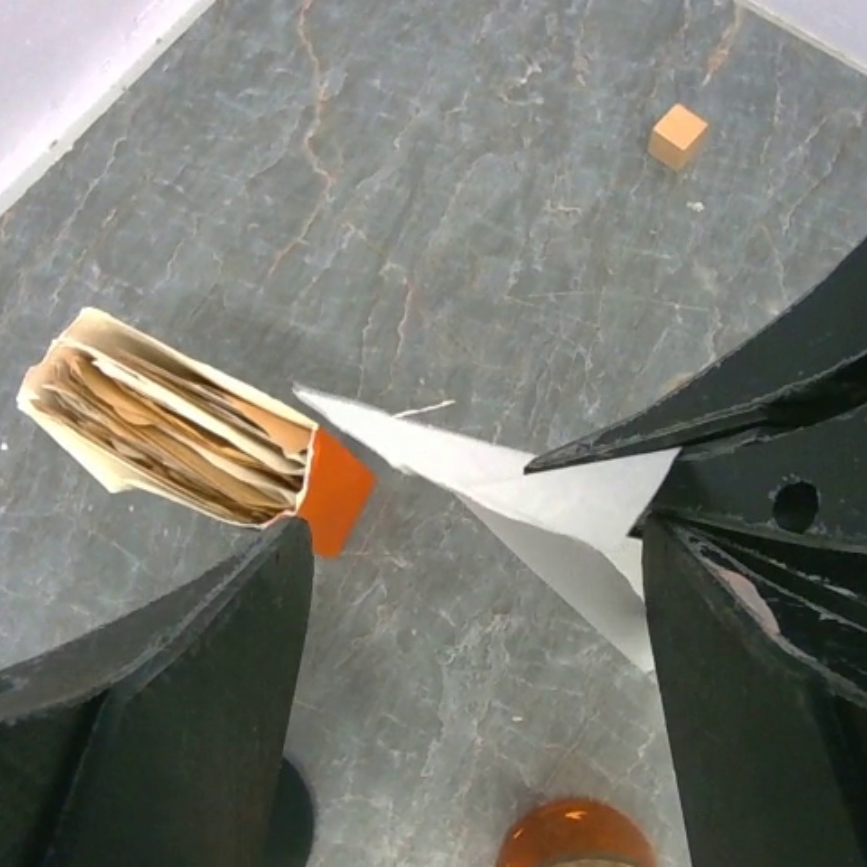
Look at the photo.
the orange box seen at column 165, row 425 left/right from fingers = left: 5.7 inches
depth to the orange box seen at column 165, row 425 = 14.3 inches
